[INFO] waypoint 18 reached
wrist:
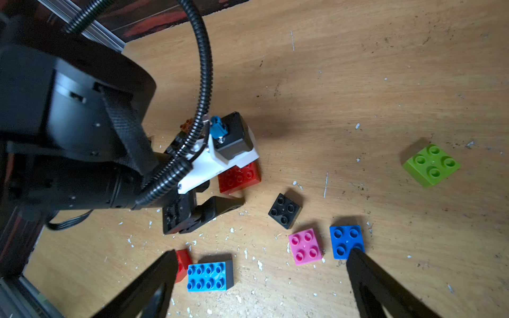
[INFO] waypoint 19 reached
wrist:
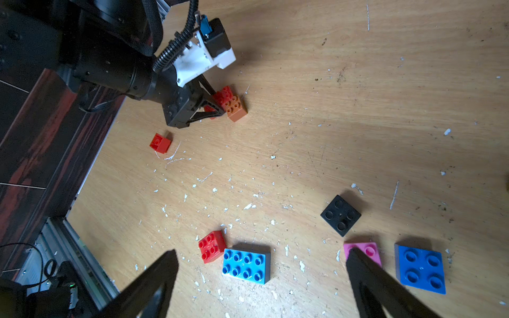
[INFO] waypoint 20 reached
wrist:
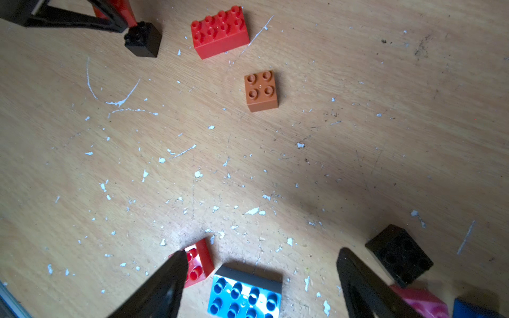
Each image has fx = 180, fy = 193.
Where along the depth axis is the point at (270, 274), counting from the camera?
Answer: 17.5 cm
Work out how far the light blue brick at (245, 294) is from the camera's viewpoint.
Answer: 15.8 cm
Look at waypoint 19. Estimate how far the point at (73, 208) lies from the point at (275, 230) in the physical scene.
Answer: 60.9 cm
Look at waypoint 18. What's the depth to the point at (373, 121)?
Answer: 23.7 cm
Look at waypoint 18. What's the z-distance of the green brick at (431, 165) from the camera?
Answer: 18.4 cm
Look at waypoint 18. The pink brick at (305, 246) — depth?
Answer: 20.8 cm
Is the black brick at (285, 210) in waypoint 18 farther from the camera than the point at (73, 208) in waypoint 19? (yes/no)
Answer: No
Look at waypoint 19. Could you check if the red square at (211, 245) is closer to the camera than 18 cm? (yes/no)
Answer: No
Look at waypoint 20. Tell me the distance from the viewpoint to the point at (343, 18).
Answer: 20.3 cm
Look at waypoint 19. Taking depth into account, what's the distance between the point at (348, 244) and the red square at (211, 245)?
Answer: 18.3 cm
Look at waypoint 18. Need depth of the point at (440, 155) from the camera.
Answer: 18.4 cm
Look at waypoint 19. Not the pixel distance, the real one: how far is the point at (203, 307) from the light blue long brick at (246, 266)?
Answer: 10.3 cm
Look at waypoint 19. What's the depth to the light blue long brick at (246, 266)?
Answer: 23.2 cm
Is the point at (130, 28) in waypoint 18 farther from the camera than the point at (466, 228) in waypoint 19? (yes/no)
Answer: Yes
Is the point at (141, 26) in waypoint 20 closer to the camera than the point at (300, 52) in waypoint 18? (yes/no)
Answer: Yes
